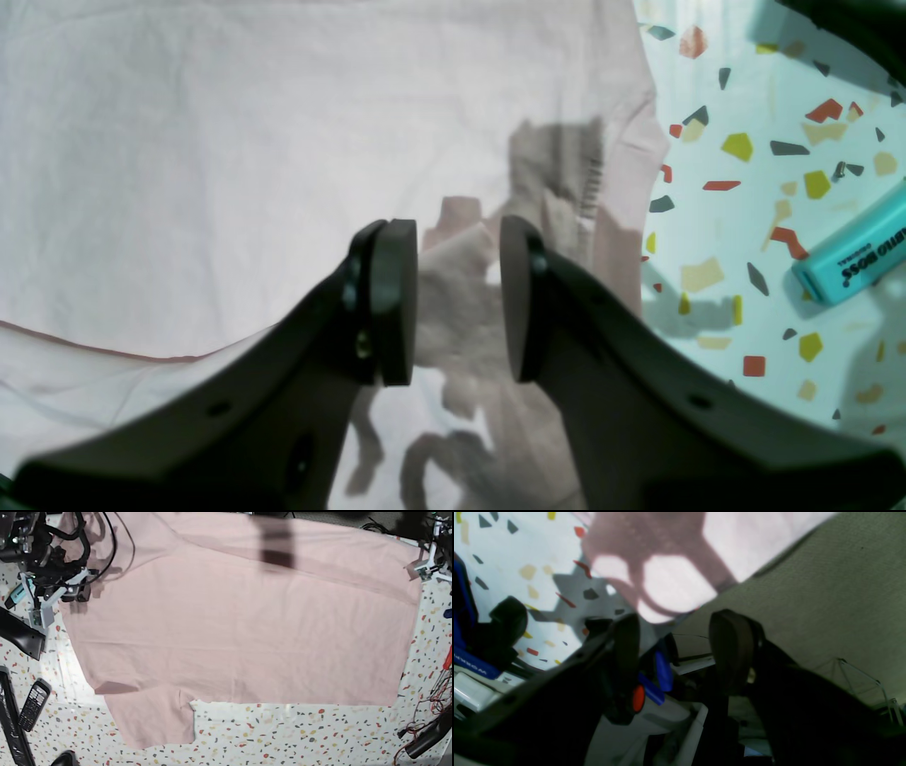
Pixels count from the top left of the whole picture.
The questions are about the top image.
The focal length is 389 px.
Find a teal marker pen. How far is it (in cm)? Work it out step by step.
Pixel: (853, 249)
Edges: (847, 225), (884, 272)
Apparent size = √((884 − 847)² + (272 − 225)²) = 60 px
True size ≈ 2.7 cm
Distance = focal length × true size ÷ apparent size = 389 × 2.7 ÷ 60 = 17.5 cm
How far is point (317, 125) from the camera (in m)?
0.206
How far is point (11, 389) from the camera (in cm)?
20.6
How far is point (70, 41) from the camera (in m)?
0.215
